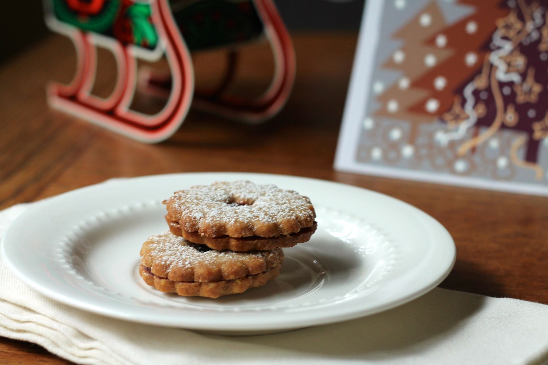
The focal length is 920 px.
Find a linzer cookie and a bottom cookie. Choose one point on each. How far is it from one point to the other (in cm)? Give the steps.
Linzer cookie: at (240, 216), depth ≈ 38.3 cm
Bottom cookie: at (209, 286), depth ≈ 37.5 cm
Offset in the image plane ≈ 3.1 cm
Depth offset = 38.3 − 37.5 = 0.8 cm
Distance = √(offset in the image plane² + depth offset²) = √(3.1² + 0.8²) = 3.2 cm
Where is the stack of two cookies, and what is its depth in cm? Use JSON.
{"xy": [225, 238], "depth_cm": 38.4}
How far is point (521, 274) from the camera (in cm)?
46.3
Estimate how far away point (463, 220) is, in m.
0.540
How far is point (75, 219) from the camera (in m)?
0.440
